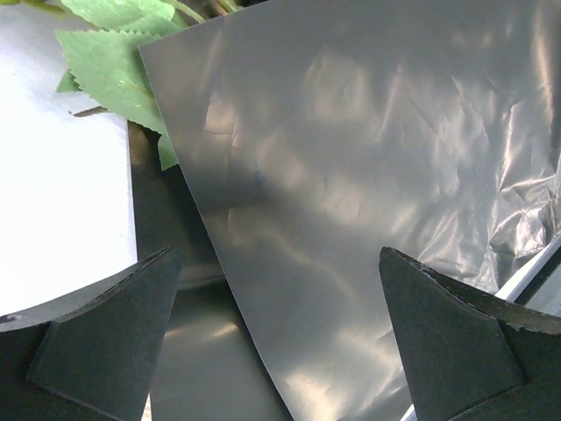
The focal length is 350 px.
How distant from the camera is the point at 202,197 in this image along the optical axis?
17.4cm

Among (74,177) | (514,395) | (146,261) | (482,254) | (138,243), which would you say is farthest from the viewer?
(482,254)

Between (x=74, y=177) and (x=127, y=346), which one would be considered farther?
(x=74, y=177)

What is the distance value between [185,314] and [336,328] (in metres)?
0.115

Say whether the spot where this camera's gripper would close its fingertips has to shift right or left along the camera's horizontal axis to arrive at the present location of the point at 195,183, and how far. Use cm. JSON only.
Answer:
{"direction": "left", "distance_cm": 4.1}

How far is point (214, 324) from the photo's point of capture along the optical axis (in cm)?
21.3

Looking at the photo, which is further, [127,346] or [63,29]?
[63,29]

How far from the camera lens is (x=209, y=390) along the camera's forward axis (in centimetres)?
23.4

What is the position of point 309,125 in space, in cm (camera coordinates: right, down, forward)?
(1.4, -4.7, 17.9)

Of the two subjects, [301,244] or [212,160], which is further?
[301,244]

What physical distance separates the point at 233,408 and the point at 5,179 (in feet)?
0.674

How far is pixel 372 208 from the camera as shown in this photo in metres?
0.218

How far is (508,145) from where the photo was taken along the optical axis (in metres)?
0.248

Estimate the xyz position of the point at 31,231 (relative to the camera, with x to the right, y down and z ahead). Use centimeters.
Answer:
(-11.4, 0.7, 15.4)

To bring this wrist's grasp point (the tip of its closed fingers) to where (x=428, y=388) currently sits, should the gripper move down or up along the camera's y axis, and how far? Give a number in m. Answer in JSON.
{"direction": "down", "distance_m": 0.034}

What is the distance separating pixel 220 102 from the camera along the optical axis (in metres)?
0.155

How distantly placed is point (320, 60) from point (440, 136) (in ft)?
0.328

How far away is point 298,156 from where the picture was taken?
18.4cm

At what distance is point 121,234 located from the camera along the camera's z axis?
6.70 inches

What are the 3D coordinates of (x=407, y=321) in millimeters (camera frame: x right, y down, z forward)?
(43, 37, 119)

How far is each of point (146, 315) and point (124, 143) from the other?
82 mm

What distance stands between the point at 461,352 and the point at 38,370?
0.091 m

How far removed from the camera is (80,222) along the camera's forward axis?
0.161 meters

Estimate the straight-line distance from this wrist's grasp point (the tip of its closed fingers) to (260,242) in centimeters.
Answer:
5.1

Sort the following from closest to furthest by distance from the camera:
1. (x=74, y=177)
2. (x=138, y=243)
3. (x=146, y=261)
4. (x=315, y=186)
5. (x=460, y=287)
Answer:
(x=460, y=287)
(x=146, y=261)
(x=74, y=177)
(x=138, y=243)
(x=315, y=186)

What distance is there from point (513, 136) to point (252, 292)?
21.6 cm

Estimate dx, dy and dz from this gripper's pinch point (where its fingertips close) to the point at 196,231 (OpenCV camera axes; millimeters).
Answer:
(-44, -9, 34)
